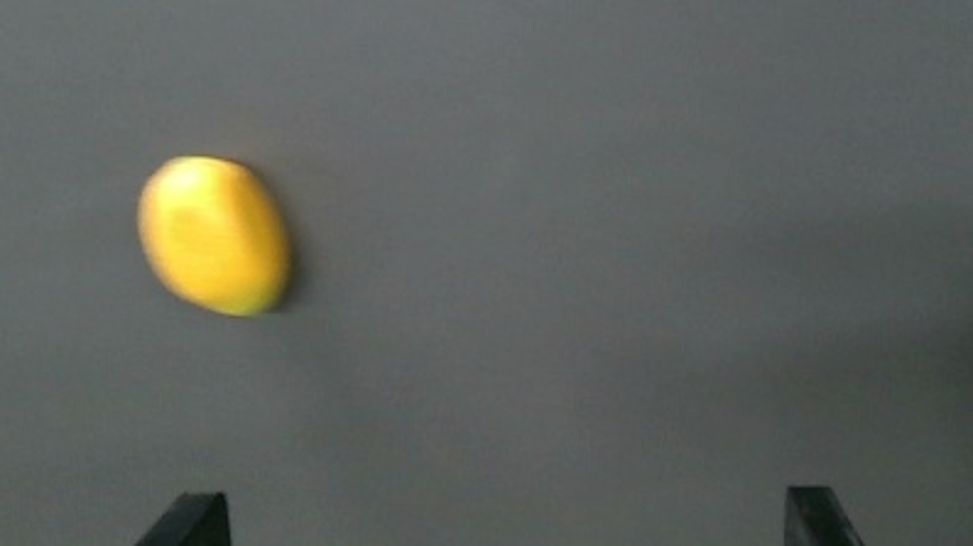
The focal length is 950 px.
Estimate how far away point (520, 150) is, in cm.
47.9
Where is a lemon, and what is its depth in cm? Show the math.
Position in the image: (214, 236)
Opposite edges: (216, 157), (216, 312)
Span in the image = 312 - 157 = 155 px
Real span ≈ 8.0 cm
Distance from the camera = focal length * real span / span in the image = 950 * 8.0 / 155 = 49.0 cm
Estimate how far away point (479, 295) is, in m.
0.498
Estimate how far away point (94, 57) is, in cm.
48.6
